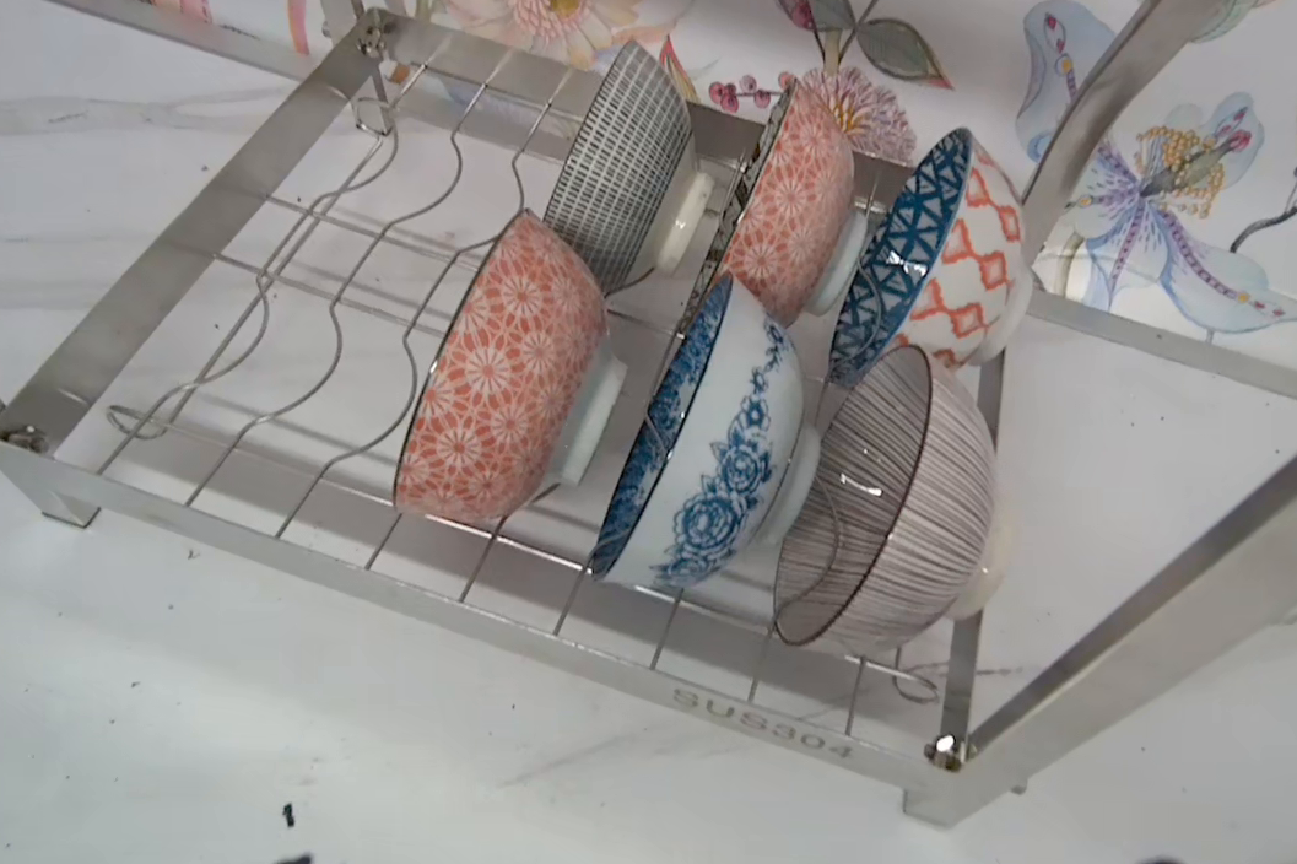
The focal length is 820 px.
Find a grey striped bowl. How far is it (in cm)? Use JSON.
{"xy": [885, 546], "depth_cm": 25.0}
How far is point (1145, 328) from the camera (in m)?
0.51
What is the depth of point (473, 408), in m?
0.27
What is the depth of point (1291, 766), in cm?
35.5
